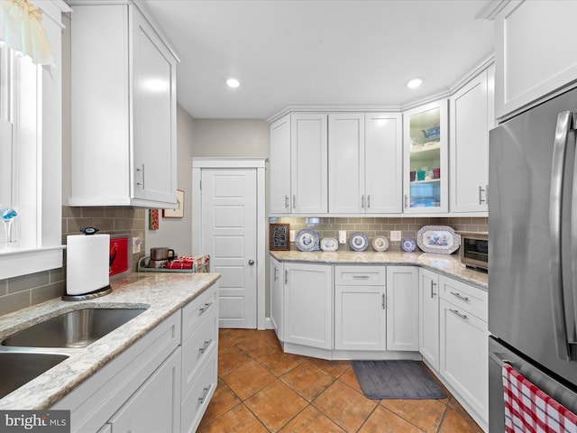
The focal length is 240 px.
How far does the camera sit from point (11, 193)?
1.13 m

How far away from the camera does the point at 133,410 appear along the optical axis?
0.86 metres

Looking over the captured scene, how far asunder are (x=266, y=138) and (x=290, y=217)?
106 centimetres

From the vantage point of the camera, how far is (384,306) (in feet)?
7.31

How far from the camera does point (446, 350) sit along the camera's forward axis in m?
1.81

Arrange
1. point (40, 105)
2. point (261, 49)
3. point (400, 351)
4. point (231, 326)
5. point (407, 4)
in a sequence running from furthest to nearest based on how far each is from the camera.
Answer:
point (231, 326)
point (400, 351)
point (261, 49)
point (407, 4)
point (40, 105)

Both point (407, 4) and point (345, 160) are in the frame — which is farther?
point (345, 160)

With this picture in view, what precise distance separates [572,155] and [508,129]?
0.33 m

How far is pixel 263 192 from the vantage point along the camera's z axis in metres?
2.98

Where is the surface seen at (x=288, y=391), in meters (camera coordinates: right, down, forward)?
(0.00, 1.37, 1.86)

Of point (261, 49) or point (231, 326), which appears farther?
point (231, 326)

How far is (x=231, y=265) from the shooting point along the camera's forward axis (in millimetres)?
2980

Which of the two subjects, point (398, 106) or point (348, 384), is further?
point (398, 106)

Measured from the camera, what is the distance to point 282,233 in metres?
2.92

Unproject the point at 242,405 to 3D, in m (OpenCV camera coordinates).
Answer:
(-0.34, 1.37, 1.71)

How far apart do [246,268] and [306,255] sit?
0.90 metres

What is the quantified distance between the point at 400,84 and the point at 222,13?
165cm

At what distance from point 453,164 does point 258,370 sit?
2.60m

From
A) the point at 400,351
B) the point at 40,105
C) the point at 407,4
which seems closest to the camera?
the point at 40,105

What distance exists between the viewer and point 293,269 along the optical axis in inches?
94.7

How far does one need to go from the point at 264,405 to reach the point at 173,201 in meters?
1.64

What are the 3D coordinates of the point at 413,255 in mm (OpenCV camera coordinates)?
(1337, 420, 2525)

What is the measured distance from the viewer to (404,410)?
1666 millimetres
